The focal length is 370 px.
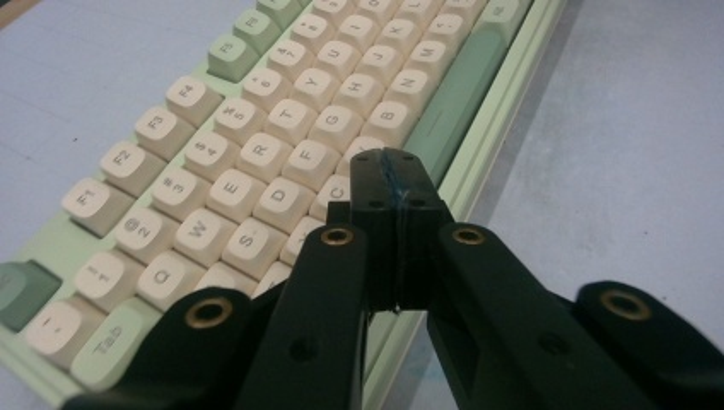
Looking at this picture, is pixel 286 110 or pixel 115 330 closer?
pixel 115 330

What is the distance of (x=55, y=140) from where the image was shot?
8.48 inches

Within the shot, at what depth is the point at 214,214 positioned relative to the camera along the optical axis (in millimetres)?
131

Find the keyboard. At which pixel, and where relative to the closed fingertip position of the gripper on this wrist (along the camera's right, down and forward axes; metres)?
(256, 128), offset (-0.047, -0.026, 0.042)

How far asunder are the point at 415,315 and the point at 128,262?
0.320 feet

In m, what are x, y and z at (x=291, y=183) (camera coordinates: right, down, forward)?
(-0.025, -0.008, 0.132)

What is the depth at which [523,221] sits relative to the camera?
0.143m

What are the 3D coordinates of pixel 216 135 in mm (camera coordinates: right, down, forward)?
(-57, -27, 144)

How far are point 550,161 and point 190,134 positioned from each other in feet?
0.493

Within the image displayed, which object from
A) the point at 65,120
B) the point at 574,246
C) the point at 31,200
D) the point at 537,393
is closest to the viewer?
the point at 537,393

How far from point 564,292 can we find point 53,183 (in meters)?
0.250

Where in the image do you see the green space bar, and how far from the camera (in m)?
(458, 94), 0.143 m

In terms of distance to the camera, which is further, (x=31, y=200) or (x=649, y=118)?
(x=31, y=200)

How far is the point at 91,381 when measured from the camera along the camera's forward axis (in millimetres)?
107

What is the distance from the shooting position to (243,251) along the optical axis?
4.79 inches

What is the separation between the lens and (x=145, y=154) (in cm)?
14.3

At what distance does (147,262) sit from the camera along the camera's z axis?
0.128 metres

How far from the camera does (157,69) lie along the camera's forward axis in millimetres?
233

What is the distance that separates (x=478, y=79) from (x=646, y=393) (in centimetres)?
12.1
